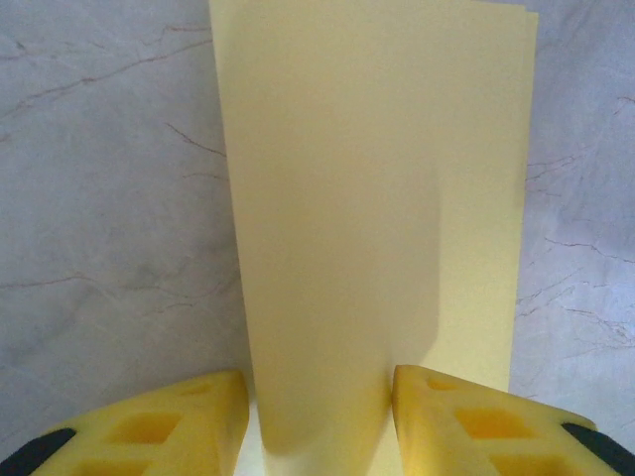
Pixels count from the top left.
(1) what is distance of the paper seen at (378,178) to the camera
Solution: Approximately 9.3cm.
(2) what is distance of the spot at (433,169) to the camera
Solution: Approximately 10.0cm.
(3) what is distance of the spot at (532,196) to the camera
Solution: Approximately 12.0cm.
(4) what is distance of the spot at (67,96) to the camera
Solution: Approximately 6.7cm.
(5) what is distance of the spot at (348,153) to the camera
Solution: Approximately 8.8cm.
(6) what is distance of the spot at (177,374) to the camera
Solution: Approximately 8.6cm.
